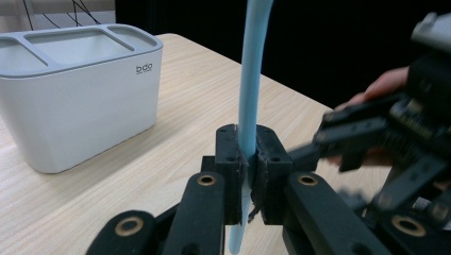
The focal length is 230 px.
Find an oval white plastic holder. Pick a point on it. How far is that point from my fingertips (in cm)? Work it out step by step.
Where the fingertips would meet: at (245, 142), depth ≈ 11.4 cm
Oval white plastic holder: at (80, 71), depth ≈ 18.3 cm
Forward = object depth − fingertip depth = 18.3 − 11.4 = 6.9 cm
Right of the fingertips ≈ -12.5 cm
Down from the fingertips ≈ -5.2 cm
Distance = √(forward² + right² + down²) = √(6.9² + (-12.5)² + (-5.2)²) = 15.2 cm
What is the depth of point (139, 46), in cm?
26.6
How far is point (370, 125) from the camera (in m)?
0.16
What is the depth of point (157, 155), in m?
0.28
